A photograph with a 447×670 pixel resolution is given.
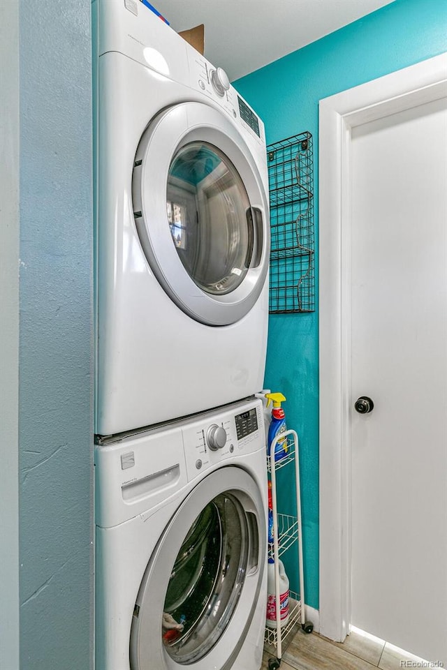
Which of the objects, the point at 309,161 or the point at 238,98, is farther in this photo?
the point at 309,161

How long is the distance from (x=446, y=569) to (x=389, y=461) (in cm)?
40

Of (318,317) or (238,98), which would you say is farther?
(318,317)

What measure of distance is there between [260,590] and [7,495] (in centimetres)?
95

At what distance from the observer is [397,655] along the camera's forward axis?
1.42 meters

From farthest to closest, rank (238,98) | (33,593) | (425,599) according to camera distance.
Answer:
(425,599) > (238,98) > (33,593)

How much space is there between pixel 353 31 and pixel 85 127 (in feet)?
4.41

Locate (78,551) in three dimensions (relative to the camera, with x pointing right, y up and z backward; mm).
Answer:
(-255, -380, -662)

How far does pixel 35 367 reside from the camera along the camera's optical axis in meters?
0.59

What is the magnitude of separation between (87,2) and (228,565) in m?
1.41

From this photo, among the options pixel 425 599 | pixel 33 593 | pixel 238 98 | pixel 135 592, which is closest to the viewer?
pixel 33 593

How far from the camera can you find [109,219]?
2.48ft

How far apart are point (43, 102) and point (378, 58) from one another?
1.35 metres

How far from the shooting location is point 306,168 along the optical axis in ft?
5.19

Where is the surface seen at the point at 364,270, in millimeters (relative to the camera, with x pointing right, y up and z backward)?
(578, 264, -1539)

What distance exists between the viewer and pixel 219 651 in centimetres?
105

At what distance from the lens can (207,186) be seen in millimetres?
1024

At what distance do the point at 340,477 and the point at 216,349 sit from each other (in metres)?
0.87

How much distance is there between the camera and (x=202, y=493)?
94 centimetres

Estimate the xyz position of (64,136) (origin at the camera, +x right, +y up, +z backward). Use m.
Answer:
(-0.27, 0.34, -0.64)

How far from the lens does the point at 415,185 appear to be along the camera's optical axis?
142 cm

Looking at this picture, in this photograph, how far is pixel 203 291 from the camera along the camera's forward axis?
95 cm

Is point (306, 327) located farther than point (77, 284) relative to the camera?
Yes
